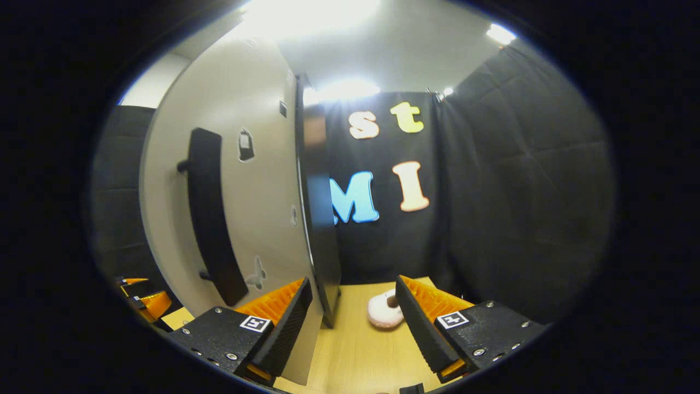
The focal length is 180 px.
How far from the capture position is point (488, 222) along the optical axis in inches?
22.55

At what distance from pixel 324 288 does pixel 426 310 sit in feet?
1.26

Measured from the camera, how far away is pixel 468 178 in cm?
69.2

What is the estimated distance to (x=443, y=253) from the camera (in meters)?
0.82

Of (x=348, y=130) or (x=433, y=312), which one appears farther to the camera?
(x=348, y=130)

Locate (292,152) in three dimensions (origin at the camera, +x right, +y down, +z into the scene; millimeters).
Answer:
(-124, -118, 344)

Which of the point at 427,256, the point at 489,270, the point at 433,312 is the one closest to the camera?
the point at 433,312

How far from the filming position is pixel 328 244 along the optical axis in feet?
1.71

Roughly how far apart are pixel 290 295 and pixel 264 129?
25.0 centimetres

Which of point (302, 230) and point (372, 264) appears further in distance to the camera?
point (372, 264)

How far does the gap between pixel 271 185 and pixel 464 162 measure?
0.84m

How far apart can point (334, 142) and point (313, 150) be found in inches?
20.97

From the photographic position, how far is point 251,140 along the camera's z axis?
0.632ft

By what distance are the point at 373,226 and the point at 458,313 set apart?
31.54 inches

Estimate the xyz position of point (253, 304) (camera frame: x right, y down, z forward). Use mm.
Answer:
(-64, 76, 82)

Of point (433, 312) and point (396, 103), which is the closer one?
point (433, 312)

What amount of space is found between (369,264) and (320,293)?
48.6 centimetres

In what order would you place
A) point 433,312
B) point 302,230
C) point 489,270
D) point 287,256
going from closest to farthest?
point 433,312 < point 287,256 < point 302,230 < point 489,270

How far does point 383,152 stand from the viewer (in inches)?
35.15

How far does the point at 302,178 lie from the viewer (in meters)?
0.37

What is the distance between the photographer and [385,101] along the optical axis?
91.8cm

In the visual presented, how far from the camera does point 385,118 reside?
908 millimetres

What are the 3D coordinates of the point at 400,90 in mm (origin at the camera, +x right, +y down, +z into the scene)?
(365, -932, 1009)
